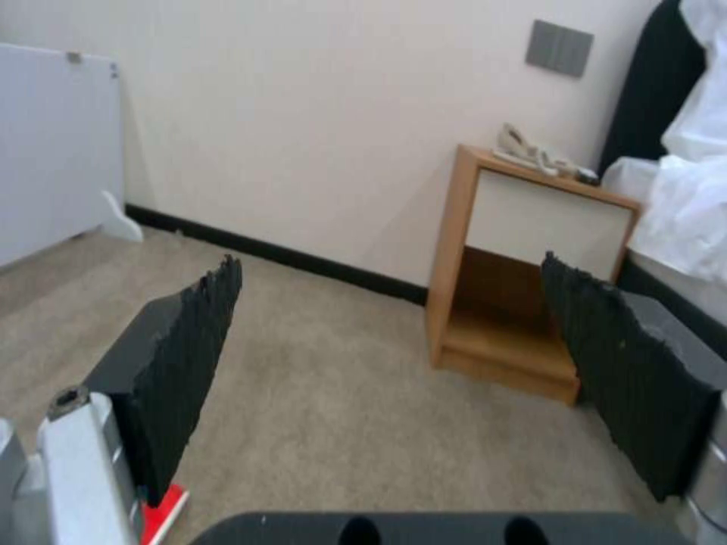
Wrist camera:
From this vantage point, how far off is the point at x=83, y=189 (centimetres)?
113.5 cm.

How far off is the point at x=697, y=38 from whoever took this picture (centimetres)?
91.9 cm.

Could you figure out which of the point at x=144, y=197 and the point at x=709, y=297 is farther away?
The point at x=144, y=197.

